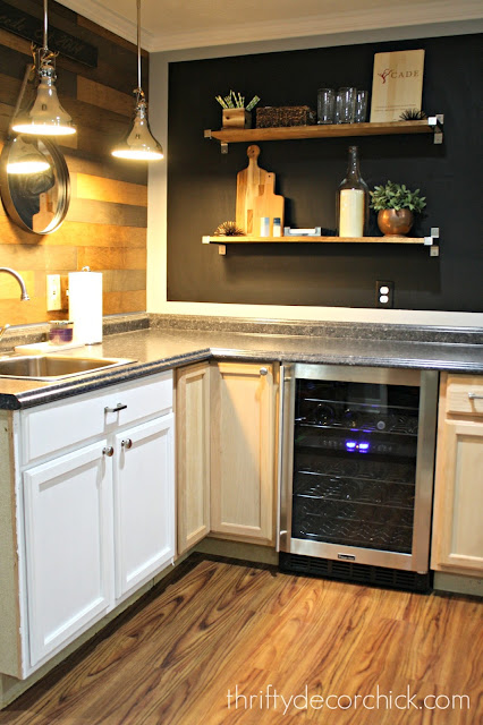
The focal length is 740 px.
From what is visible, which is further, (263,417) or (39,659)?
(263,417)

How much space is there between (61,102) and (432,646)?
8.15 ft

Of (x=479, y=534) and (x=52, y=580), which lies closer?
(x=52, y=580)

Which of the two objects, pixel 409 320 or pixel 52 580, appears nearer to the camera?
pixel 52 580

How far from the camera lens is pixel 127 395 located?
242 centimetres

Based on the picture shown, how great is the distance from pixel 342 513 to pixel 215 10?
2200 millimetres

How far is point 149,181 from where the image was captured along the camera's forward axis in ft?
12.1

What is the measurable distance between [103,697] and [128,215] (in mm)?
2194

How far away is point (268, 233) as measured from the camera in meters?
3.38

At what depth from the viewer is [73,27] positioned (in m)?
3.03

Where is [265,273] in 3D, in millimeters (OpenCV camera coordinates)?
(117, -427, 3527)

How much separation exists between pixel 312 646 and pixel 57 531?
3.14 feet

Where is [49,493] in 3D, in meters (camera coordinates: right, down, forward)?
(-0.53, 0.36, 2.04)

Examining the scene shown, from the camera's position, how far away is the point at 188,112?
11.8ft

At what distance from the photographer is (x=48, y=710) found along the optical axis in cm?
207

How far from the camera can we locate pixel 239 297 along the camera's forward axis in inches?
141

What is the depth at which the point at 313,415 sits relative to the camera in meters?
2.90

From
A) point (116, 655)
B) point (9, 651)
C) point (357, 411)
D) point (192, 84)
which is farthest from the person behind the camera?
point (192, 84)

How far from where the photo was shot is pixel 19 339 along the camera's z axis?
2773mm

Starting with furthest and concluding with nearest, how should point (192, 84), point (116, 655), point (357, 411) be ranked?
1. point (192, 84)
2. point (357, 411)
3. point (116, 655)

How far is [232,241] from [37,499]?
1807 mm

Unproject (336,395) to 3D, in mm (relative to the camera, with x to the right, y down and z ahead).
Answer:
(367, 130, 2855)

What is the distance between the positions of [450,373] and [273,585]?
1077mm
